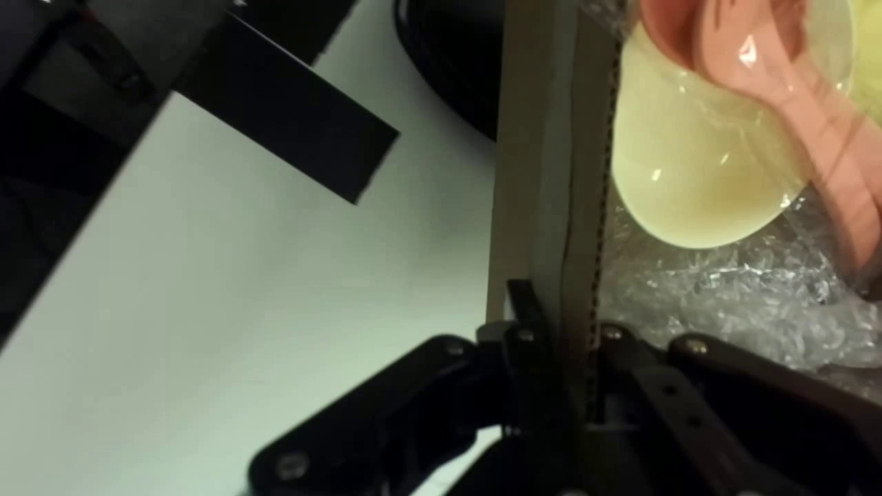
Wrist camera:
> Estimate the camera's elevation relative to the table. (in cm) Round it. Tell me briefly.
It's 29 centimetres up.
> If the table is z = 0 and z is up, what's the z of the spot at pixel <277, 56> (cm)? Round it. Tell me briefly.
Its height is 0 centimetres.
